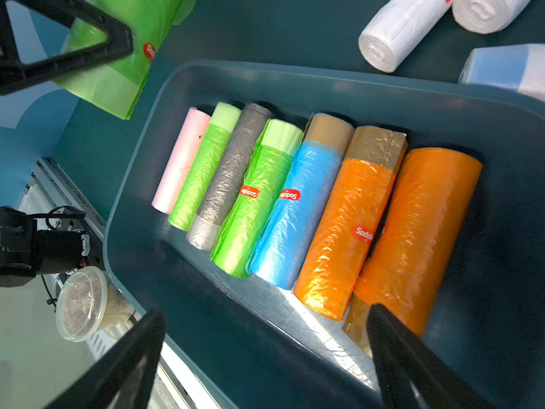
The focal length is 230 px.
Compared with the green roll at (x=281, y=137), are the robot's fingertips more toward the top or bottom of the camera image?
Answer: bottom
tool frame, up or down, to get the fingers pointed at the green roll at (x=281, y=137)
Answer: up
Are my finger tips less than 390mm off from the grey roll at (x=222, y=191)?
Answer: yes
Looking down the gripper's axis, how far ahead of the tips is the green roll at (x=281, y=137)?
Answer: 16.0cm
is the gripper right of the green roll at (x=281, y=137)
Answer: no
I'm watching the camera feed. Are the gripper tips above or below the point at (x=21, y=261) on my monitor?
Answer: below
